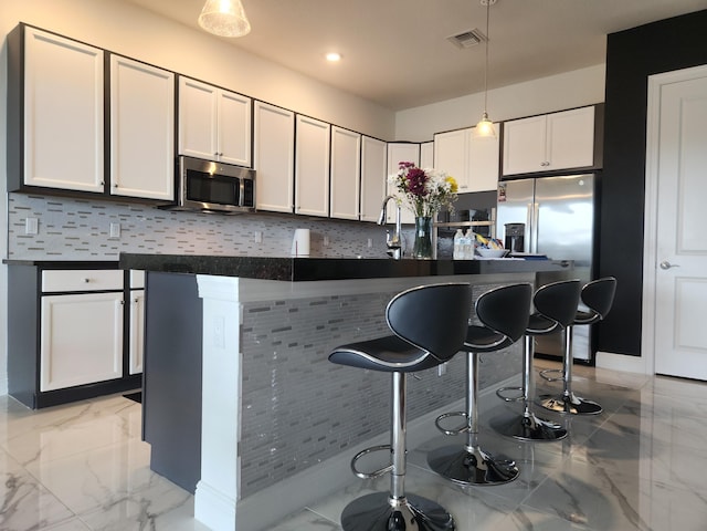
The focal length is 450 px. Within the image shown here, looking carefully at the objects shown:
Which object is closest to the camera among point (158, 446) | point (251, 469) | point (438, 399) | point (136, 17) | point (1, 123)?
point (251, 469)

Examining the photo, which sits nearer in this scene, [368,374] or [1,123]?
[368,374]

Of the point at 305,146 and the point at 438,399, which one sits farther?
the point at 305,146

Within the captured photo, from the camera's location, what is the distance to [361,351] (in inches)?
58.4

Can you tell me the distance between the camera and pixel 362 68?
4707 mm

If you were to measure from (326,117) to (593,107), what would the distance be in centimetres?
274

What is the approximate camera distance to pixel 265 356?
1.60m

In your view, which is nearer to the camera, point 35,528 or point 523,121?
point 35,528

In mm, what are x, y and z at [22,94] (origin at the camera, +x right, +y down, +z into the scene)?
(-2041, -1053, 2785)

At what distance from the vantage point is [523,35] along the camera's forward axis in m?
3.94

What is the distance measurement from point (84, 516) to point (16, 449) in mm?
854

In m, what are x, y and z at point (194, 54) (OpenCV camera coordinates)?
(-1.38, -1.83, 3.93)

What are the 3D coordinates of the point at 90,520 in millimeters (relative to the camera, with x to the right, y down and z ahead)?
(-949, 918, 1627)

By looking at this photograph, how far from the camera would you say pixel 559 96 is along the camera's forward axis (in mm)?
4809

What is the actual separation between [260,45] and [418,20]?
1486mm

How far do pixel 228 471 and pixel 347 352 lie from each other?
584 millimetres

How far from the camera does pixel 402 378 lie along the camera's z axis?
1.55m

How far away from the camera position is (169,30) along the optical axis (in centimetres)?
374

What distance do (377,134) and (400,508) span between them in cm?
504

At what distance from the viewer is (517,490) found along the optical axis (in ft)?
6.15

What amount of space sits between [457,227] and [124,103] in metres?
3.51

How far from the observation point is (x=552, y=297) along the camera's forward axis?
93.8 inches

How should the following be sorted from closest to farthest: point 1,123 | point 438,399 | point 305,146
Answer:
point 438,399 < point 1,123 < point 305,146
